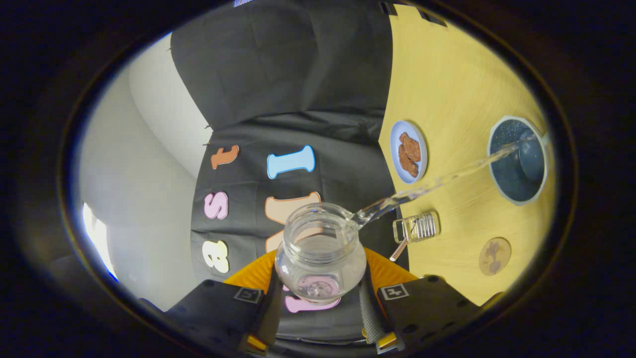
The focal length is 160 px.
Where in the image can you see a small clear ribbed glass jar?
(417,228)

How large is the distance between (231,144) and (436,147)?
149.7cm

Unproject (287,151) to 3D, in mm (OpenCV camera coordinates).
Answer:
(-225, -247, 1002)

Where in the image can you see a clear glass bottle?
[320, 254]

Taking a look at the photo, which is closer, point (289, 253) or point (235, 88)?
point (289, 253)

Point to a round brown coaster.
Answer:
(495, 256)

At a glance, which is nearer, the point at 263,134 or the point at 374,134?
the point at 374,134

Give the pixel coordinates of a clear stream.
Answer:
(437, 181)

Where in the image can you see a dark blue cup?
(519,162)

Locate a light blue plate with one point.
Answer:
(408, 151)

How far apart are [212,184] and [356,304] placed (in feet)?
4.286

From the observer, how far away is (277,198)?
2.782 ft

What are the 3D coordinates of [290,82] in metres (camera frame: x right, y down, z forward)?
(-0.228, -0.832, 0.915)

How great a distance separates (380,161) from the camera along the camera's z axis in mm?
807

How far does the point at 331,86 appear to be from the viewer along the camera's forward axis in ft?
2.860

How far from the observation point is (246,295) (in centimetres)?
6.0

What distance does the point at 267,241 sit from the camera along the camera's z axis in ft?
2.446

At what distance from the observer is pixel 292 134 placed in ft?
3.439

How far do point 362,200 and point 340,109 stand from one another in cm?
75.4

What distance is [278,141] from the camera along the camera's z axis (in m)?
1.081

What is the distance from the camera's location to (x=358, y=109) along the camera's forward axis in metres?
1.001

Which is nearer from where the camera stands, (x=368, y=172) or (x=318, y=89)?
(x=368, y=172)

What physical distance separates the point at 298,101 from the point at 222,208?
3.325 ft
